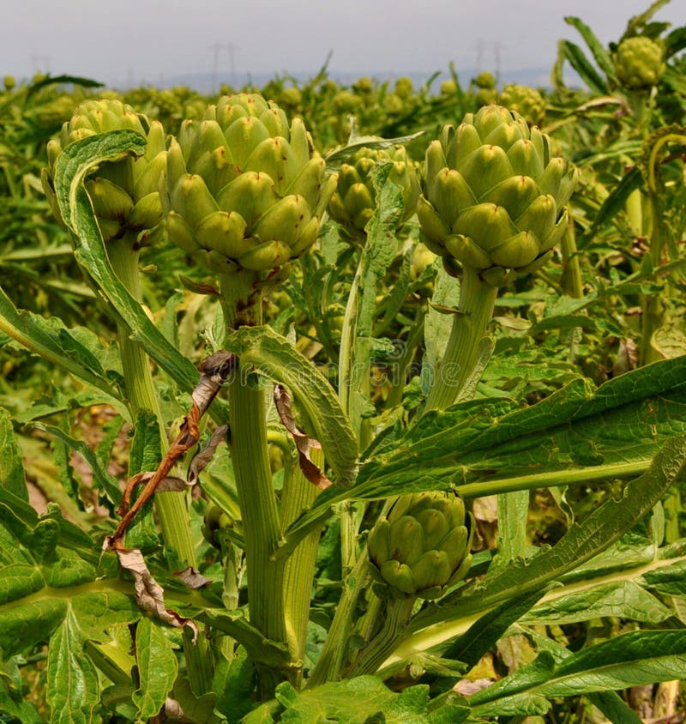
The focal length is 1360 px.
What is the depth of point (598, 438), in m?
0.787
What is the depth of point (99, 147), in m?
0.866
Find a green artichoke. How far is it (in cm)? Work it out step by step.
Pixel: (244, 186)
Edges: (243, 93), (246, 268)
Apparent span = √((246 − 243)² + (268 − 93)²) = 175 px
Actual span ≈ 10.2 cm
Distance from the camera = focal length × actual span ÷ apparent span = 1360 × 10.2 ÷ 175 = 79.3 cm
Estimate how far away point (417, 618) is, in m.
0.940
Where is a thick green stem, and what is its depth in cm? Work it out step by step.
Pixel: (254, 479)
Edges: (237, 274), (271, 692)
Apparent span = √((271 − 237)² + (692 − 274)²) = 419 px
Actual span ≈ 26.3 cm
Distance from the camera = focal length × actual span ÷ apparent span = 1360 × 26.3 ÷ 419 = 85.4 cm
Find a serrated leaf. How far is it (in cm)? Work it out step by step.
Pixel: (303, 392)
Edges: (249, 327), (355, 473)
Apparent span = √((355 − 249)² + (473 − 327)²) = 180 px
Actual span ≈ 10.3 cm
Distance from the camera = focal length × actual span ÷ apparent span = 1360 × 10.3 ÷ 180 = 77.8 cm
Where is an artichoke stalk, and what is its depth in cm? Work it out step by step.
Pixel: (249, 248)
Edges: (237, 98), (271, 694)
Apparent span = √((271 − 237)² + (694 − 98)²) = 597 px
Actual span ≈ 35.2 cm
Distance from the camera = focal length × actual span ÷ apparent span = 1360 × 35.2 ÷ 597 = 80.2 cm
